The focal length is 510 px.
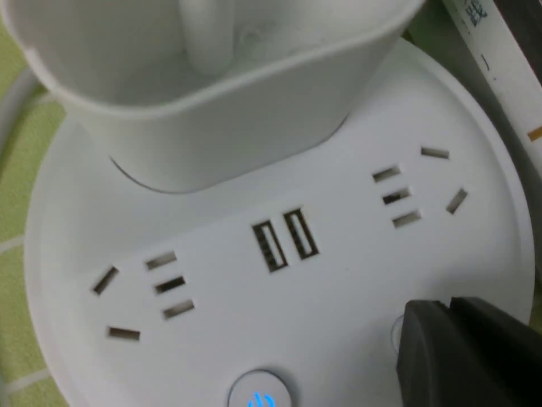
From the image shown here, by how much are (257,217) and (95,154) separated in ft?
0.147

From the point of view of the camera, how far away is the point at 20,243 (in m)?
0.152

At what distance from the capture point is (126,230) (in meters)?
0.127

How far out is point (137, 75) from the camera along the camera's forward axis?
0.134 meters

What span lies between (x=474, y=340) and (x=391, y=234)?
0.124 feet

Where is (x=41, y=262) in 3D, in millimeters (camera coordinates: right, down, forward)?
(-58, 15, 126)

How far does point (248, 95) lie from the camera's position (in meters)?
0.082

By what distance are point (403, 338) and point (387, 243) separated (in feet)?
0.083

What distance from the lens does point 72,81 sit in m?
0.093

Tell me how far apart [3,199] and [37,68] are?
0.089m

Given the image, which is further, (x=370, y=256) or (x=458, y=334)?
(x=370, y=256)

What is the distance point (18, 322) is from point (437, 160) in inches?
5.02

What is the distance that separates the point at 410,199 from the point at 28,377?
119mm

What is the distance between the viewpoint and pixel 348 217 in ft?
0.433

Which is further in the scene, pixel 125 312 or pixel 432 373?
pixel 125 312

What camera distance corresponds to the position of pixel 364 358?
0.126 metres

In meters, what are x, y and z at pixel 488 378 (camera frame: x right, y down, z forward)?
(0.037, 0.030, 0.089)

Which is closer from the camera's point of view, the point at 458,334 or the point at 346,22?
the point at 458,334

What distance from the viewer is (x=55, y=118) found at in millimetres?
159

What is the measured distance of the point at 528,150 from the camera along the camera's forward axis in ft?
0.482

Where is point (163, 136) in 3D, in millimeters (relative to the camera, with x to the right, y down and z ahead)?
(-18, -11, 85)
